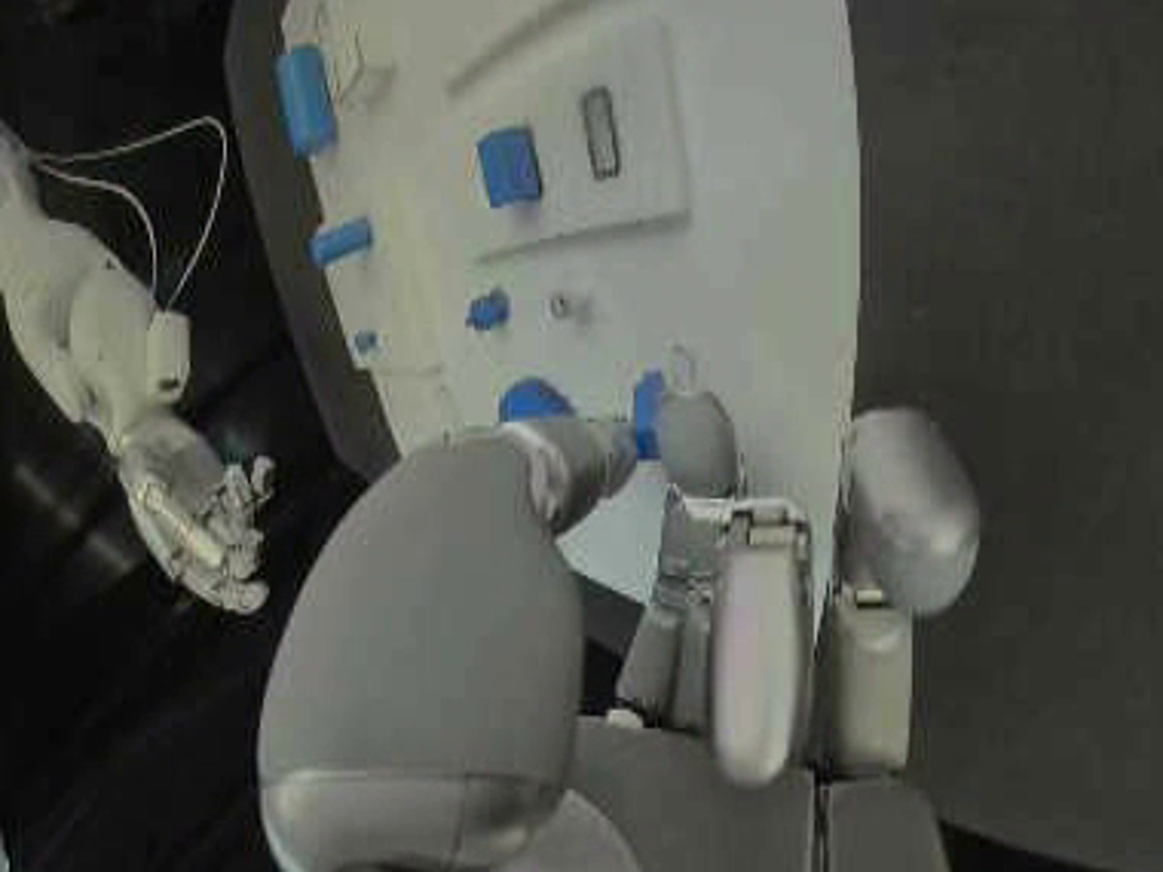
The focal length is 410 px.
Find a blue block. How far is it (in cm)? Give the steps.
Position in the image: (509, 160)
Edge pixels: (502, 130), (516, 202)
Apparent size = √((516 − 502)² + (202 − 130)²) = 73 px
True size ≈ 2.3 cm
Distance from the camera = focal length × true size ÷ apparent size = 410 × 2.3 ÷ 73 = 12.9 cm
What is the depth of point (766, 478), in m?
0.148
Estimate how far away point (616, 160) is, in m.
0.119
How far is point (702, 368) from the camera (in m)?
0.145
